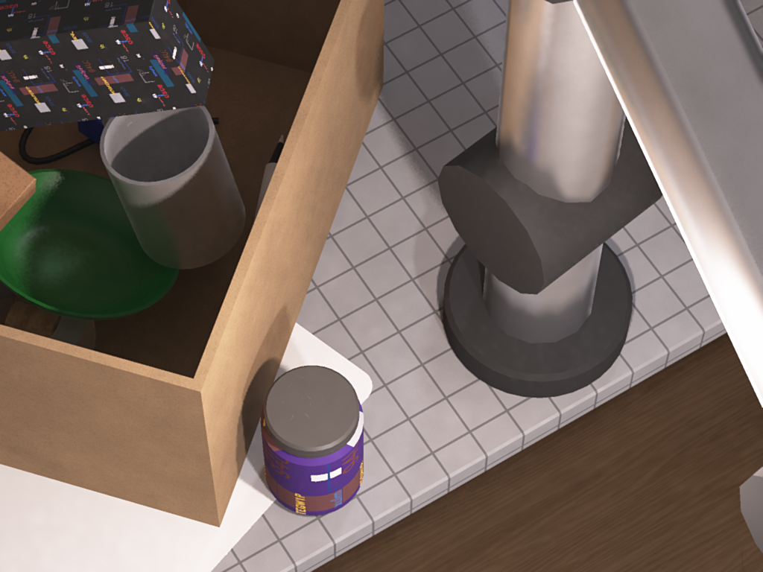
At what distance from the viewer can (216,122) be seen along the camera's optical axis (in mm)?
1856

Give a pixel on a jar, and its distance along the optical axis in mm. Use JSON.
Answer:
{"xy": [313, 440], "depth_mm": 1608}

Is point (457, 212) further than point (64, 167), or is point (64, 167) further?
point (64, 167)

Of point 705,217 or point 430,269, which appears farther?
point 430,269

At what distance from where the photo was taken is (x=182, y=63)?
162.3cm

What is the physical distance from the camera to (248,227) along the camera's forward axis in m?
1.814

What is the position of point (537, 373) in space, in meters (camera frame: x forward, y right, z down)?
(1.720, 0.114, 0.064)

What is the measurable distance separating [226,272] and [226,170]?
5.00 inches

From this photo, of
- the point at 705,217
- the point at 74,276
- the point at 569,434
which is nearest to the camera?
the point at 705,217

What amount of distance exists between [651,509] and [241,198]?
1.000 metres

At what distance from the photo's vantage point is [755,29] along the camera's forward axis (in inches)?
75.26

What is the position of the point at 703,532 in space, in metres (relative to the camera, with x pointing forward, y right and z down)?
(2.665, 0.364, 0.279)

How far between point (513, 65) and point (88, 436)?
408 mm

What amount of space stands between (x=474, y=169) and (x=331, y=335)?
0.261 meters

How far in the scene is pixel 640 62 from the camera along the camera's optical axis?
127.1cm

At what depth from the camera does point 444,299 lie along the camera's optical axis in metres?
1.753

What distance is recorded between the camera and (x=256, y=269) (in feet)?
5.172

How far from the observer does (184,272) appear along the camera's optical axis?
179.5 cm
